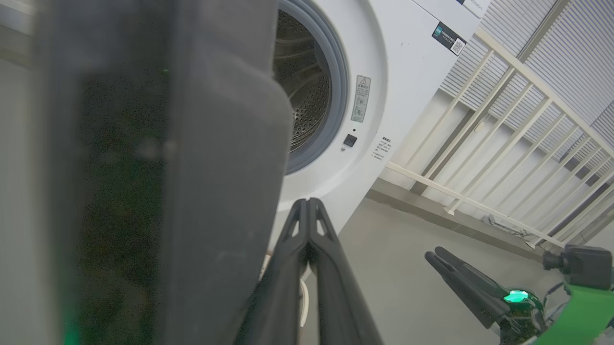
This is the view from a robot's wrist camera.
farther from lens, the point at x=490, y=209 or the point at x=423, y=293:
the point at x=490, y=209
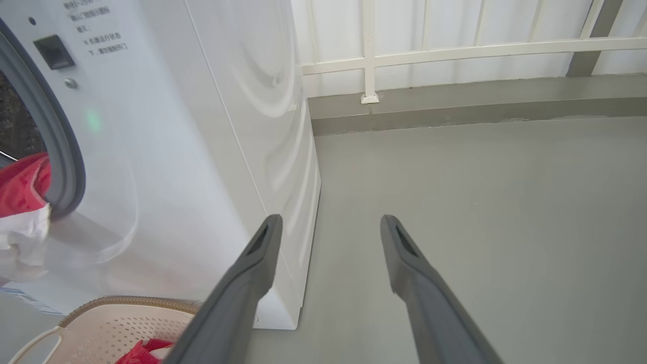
farther from lens, the point at x=431, y=95 or the point at x=133, y=302:
the point at x=431, y=95
